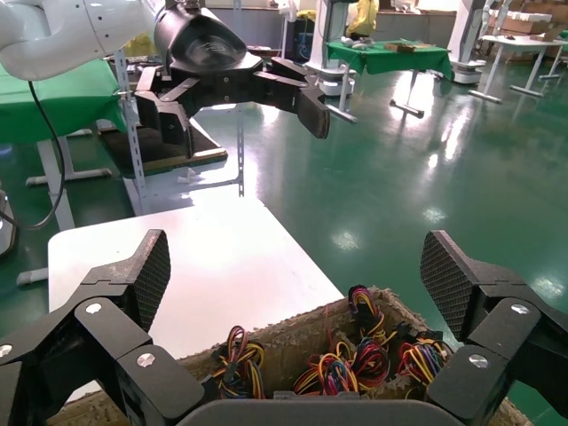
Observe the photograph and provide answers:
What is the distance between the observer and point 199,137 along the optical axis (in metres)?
1.95

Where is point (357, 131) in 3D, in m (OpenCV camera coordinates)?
(0.598, -0.668, 3.217)

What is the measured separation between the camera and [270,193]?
234.3 centimetres

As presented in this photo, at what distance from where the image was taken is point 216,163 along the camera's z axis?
1.86m

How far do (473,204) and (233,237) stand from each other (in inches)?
72.64

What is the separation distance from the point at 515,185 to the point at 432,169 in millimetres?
516

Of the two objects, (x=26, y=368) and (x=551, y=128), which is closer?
(x=26, y=368)

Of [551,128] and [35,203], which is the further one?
[551,128]

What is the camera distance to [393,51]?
331.9 centimetres

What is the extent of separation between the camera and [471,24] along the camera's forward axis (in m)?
4.61

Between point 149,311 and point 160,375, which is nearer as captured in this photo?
point 160,375

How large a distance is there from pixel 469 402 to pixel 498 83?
541.3cm

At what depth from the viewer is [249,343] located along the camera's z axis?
377 millimetres

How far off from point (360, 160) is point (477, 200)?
79.4 centimetres

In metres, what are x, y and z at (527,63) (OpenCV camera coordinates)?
(3.380, -2.080, 5.488)

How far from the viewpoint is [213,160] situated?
184.4 centimetres

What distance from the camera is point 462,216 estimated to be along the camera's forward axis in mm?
2219

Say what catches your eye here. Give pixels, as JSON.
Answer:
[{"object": "wires", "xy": [353, 356]}]
